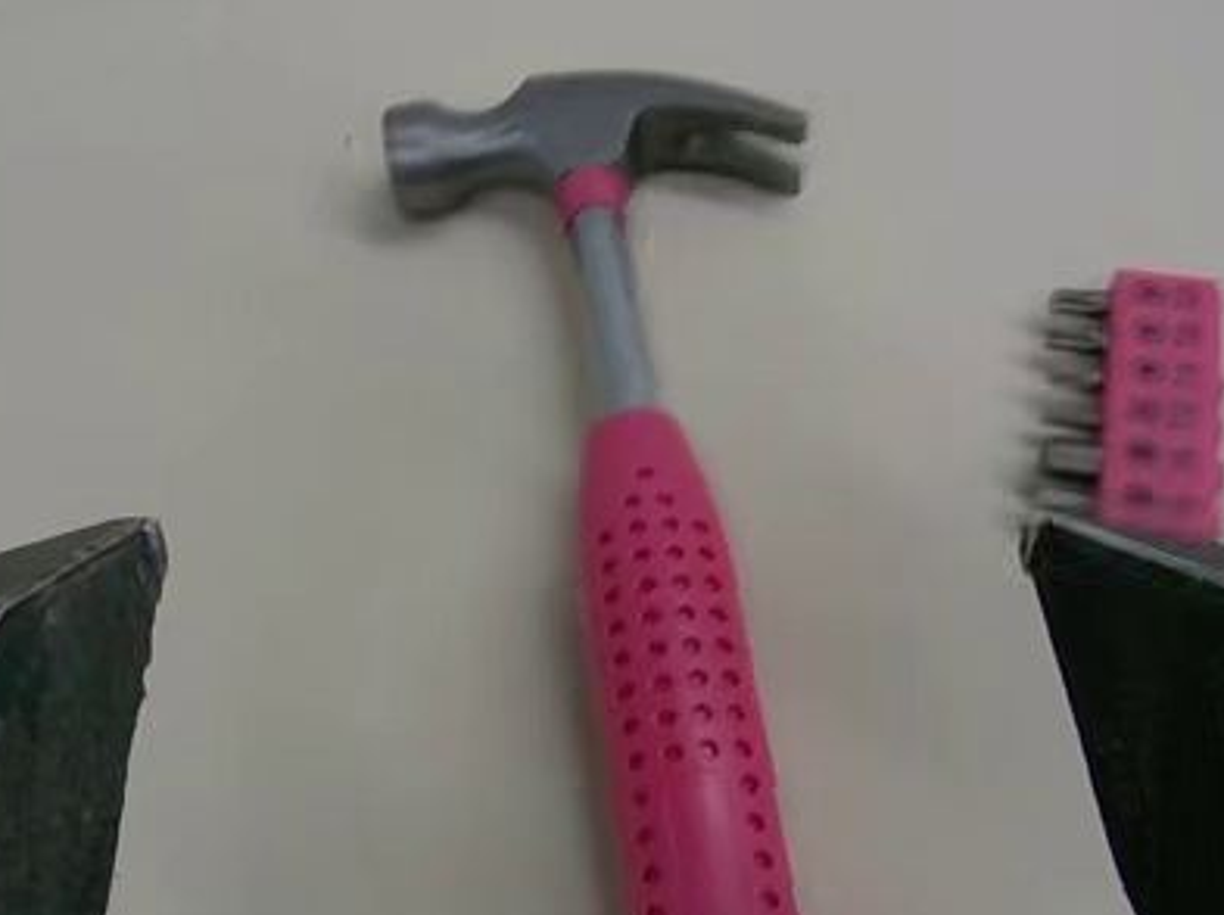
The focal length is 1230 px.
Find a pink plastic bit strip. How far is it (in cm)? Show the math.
Location: (1166, 375)
Edges: (1104, 406), (1219, 406)
Size in pixels = 1219 - 1104 = 115 px
Actual size ≈ 1.7 cm
Distance = focal length × actual size / size in pixels = 1230 × 1.7 / 115 = 18.2 cm
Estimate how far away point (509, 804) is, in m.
0.165
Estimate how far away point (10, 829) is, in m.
0.068
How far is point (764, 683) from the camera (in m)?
0.170
